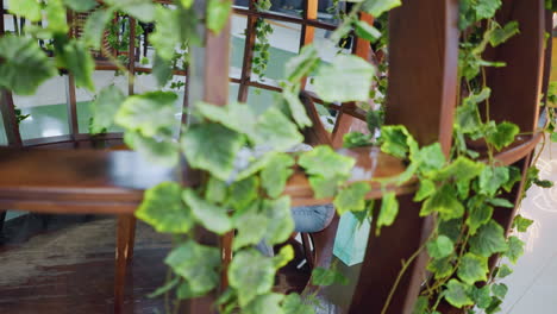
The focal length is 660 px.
Q1. The teal shopping bag — depth in meters? No need to be exact. Reply in plain English.
A1. The teal shopping bag has a depth from the camera of 3.0 metres.

